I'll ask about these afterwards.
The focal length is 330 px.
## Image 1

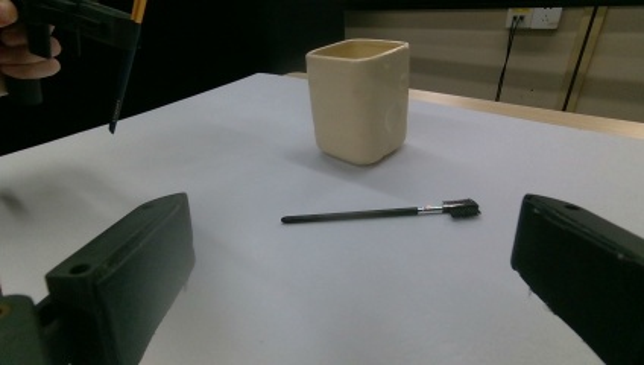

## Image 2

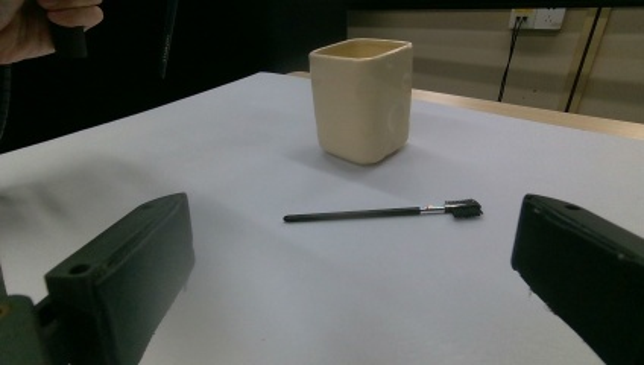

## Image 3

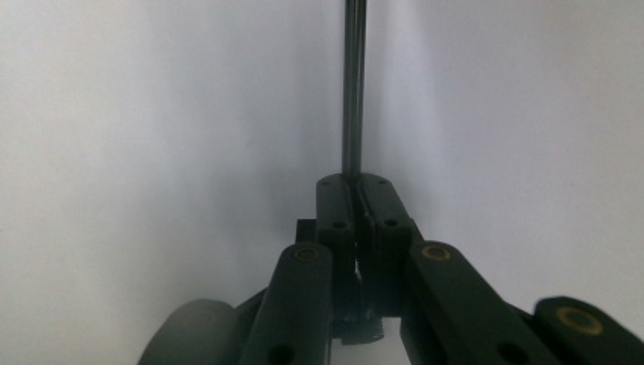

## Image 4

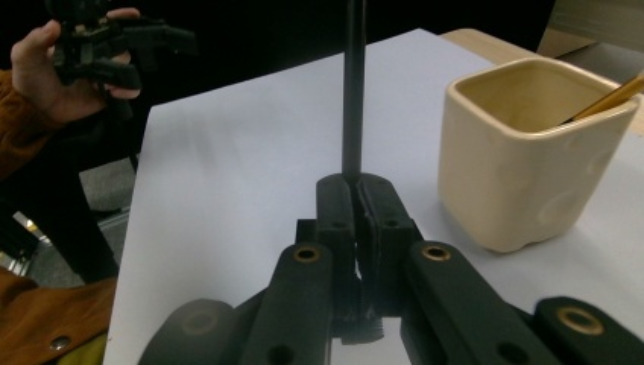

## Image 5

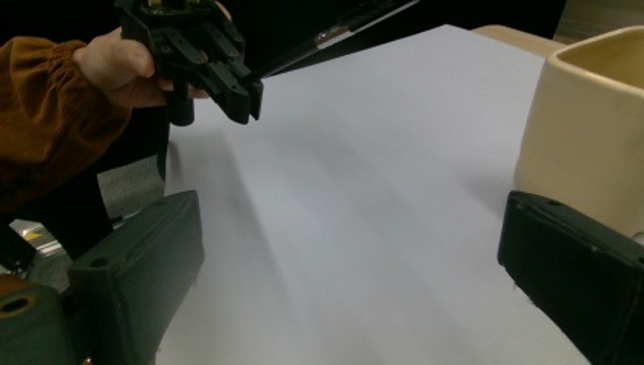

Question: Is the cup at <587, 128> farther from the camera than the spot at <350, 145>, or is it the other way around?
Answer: the spot at <350, 145>

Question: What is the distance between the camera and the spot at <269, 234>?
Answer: 0.277 m

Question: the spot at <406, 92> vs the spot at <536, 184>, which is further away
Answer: the spot at <406, 92>

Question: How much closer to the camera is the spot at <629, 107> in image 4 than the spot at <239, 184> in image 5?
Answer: 0.160 m

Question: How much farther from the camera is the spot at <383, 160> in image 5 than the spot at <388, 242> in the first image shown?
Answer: 0.078 m

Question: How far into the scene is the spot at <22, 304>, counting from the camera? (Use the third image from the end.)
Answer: 0.136 m

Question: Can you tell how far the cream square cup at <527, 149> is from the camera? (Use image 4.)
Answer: 0.175 m

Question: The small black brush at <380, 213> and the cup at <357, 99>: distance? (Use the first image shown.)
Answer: 0.105 m

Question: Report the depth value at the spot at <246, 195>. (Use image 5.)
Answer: 0.320 m

